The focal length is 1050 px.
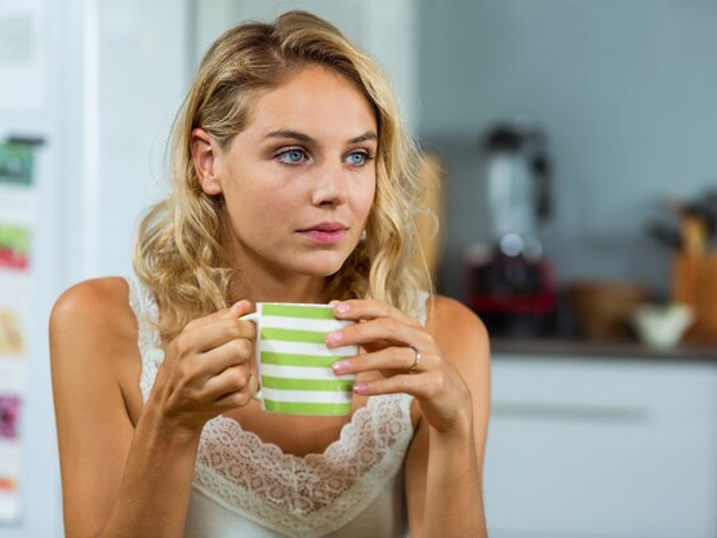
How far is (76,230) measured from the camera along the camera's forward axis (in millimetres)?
1963

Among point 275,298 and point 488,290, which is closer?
point 275,298

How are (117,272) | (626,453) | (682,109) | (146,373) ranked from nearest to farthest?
(146,373), (117,272), (626,453), (682,109)

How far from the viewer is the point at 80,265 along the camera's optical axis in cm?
194

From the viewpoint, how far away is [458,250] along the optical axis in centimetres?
348

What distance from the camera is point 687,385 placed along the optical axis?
278 centimetres

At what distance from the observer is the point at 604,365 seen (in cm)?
283

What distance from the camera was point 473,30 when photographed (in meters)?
3.44

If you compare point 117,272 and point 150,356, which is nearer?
point 150,356

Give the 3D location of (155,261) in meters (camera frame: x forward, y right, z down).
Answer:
(1.36, -0.26, -0.01)

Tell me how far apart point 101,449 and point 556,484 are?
189 cm

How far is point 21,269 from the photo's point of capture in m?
2.05

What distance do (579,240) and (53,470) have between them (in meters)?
1.96

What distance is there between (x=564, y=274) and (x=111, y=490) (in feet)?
7.99

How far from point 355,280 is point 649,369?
1.61m

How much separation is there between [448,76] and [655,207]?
0.80 m

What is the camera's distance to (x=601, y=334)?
320cm

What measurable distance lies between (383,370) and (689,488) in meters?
2.00

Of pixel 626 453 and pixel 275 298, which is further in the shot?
pixel 626 453

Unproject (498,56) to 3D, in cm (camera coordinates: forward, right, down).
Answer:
(343, 46, -70)

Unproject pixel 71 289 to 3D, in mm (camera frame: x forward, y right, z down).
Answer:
(1326, -363, 26)

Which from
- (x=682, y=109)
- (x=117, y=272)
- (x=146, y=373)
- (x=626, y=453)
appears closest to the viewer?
(x=146, y=373)

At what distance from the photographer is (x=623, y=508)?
9.30 ft
